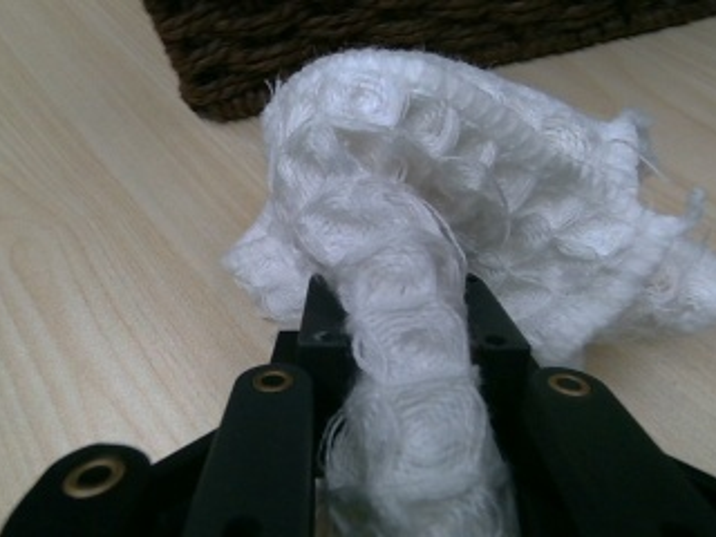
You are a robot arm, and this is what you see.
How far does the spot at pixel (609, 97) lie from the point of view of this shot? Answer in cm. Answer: Somewhere near 16.1 centimetres.
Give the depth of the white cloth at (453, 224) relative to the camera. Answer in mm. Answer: Roughly 93 millimetres from the viewpoint.
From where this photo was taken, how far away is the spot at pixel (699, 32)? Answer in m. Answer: The camera is 0.175 metres from the spot at pixel (699, 32).
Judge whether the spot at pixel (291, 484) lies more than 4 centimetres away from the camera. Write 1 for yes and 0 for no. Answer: 1
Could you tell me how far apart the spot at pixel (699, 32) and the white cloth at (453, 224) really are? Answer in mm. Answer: About 152 millimetres apart.
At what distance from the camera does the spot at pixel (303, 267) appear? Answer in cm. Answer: About 9.6 centimetres.
